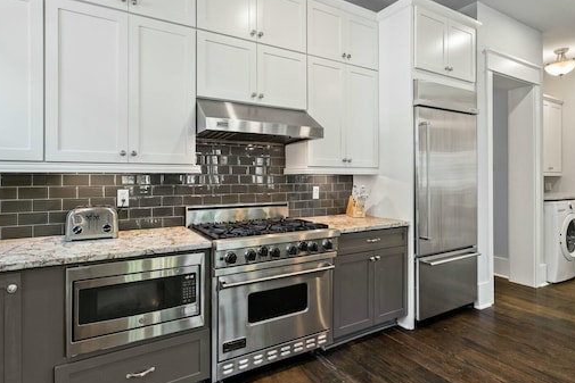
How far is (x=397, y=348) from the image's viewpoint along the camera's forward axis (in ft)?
8.82

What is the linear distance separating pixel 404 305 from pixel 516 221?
225 cm

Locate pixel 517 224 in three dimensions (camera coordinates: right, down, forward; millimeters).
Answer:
(2747, 386, 4259)

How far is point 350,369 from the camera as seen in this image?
2369 mm

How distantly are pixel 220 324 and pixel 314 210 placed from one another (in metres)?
1.49

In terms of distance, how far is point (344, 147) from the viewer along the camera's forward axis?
2.94 metres

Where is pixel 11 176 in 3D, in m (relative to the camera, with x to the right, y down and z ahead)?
(-1.68, -0.09, 1.89)

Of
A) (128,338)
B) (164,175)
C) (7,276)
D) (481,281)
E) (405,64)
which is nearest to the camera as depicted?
(7,276)

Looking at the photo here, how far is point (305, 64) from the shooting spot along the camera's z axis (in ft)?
8.76

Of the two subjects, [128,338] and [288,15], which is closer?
[128,338]

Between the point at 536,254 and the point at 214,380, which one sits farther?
the point at 536,254

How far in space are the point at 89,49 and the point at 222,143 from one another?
1.13 m

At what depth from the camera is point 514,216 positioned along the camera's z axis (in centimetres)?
429

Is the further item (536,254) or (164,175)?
(536,254)

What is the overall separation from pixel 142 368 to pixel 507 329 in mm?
2978

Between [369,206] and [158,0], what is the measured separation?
2466 millimetres

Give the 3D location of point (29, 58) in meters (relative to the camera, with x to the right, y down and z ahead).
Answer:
(-1.40, -0.72, 1.67)

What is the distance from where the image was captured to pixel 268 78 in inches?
97.7

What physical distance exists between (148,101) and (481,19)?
3395 mm

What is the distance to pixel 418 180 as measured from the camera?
290 cm

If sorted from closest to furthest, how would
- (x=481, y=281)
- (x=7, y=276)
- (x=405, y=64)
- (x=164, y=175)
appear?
(x=7, y=276) < (x=164, y=175) < (x=405, y=64) < (x=481, y=281)

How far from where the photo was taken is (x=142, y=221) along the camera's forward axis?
2312 mm

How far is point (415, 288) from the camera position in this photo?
2.97 metres
